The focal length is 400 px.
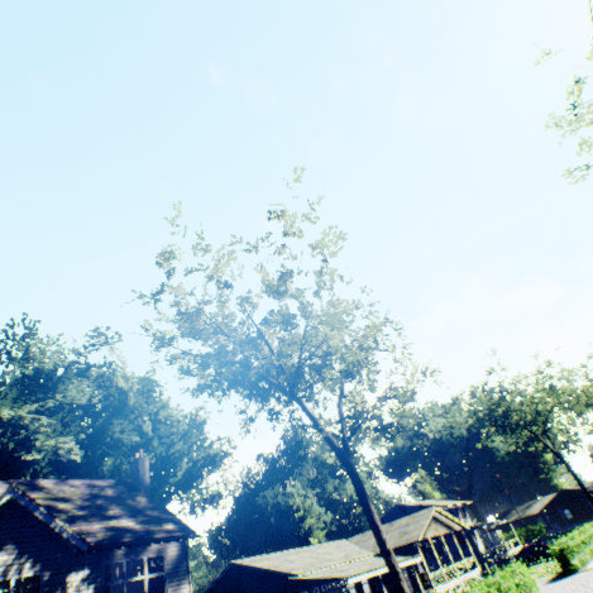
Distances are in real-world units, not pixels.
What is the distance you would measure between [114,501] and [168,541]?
4.05m

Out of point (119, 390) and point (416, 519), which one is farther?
point (119, 390)

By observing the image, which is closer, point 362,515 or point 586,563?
point 586,563

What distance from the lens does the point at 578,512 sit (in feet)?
244

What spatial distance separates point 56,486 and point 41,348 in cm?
2711

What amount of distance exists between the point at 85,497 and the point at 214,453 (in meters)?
37.0

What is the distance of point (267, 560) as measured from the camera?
30.1 meters

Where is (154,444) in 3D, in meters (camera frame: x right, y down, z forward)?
(-18.06, 19.01, 49.40)

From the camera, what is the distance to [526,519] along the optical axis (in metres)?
78.9

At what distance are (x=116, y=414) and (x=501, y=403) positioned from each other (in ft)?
166

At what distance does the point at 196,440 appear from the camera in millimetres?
53710

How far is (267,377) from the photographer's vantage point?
24407mm

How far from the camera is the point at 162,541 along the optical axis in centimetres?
1711

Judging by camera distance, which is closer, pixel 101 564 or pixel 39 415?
pixel 101 564

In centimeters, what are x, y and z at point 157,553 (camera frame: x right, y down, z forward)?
(-614, 1135, 1680)

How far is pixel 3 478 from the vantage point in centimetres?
3412

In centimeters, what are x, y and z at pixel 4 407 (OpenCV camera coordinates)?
(-2715, 1049, 3577)

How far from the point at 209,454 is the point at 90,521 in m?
40.6

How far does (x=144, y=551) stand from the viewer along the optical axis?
16.5 m

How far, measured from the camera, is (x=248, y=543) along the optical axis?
64.0 meters

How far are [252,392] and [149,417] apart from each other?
109 ft

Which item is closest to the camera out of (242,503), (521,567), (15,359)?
(521,567)

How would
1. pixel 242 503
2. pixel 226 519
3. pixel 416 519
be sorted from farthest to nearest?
pixel 242 503
pixel 226 519
pixel 416 519
